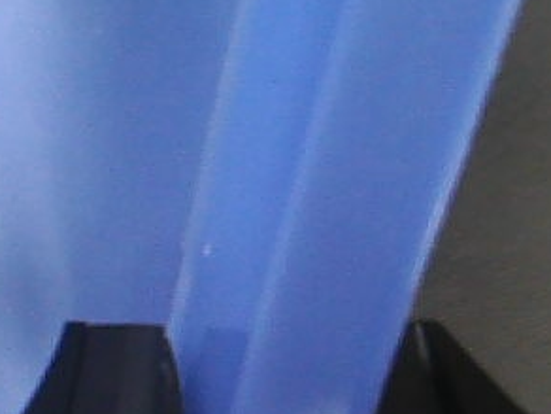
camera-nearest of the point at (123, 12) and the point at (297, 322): The point at (297, 322).
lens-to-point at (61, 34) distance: 121 mm.
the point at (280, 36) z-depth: 113 mm.
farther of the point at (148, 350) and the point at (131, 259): The point at (131, 259).
